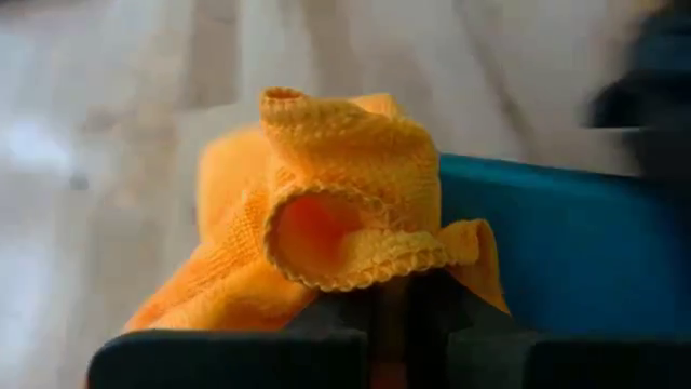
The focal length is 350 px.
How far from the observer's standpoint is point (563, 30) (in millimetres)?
237

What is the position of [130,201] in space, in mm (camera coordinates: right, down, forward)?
(-141, 2, 224)

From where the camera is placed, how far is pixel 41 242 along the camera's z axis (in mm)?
220

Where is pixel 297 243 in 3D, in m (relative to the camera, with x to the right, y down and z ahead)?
(-0.012, 0.011, 0.082)

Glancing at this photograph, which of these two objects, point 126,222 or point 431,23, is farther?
point 431,23

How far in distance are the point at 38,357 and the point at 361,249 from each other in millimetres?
212

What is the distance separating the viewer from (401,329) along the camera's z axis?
3.23 inches

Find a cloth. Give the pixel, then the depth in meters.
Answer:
(378,162), 0.087 meters

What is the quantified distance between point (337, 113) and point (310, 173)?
0.016 metres

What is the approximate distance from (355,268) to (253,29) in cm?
27.1

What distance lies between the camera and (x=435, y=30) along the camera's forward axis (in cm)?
25.5

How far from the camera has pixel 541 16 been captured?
0.246 m

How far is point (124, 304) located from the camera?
0.192m

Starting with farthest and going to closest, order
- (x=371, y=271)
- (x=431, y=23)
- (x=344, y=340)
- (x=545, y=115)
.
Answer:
(x=431, y=23) > (x=545, y=115) > (x=371, y=271) > (x=344, y=340)

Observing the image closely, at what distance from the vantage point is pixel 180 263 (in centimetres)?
19.8

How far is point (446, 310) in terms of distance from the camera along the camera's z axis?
6.4cm

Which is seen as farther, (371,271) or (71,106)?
(71,106)

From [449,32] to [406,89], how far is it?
0.061 m
